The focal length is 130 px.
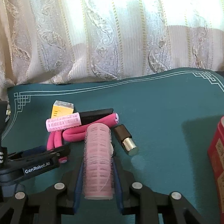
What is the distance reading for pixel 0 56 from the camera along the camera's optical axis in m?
0.291

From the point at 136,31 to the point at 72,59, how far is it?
223 millimetres

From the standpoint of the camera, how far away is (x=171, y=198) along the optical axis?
6.1cm

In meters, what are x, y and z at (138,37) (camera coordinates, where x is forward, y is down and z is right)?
(0.312, -0.203, 0.075)

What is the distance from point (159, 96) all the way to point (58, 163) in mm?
262

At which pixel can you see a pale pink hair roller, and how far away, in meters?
(98, 163), 0.102 meters

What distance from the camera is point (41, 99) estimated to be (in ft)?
1.479

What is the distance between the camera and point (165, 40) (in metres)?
0.317

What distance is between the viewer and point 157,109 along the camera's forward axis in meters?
0.269

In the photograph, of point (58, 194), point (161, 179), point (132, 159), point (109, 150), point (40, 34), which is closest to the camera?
point (58, 194)

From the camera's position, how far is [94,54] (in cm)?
34.8

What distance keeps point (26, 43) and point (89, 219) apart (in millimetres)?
498

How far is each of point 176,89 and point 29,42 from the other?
46.6 cm

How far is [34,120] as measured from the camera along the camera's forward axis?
1.243 ft

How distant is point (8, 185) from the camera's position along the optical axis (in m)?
0.091

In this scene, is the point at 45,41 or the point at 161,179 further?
the point at 45,41

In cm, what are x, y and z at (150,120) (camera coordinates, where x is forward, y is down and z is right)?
(24.8, 1.5, 7.4)

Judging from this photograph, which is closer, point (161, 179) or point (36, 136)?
point (161, 179)
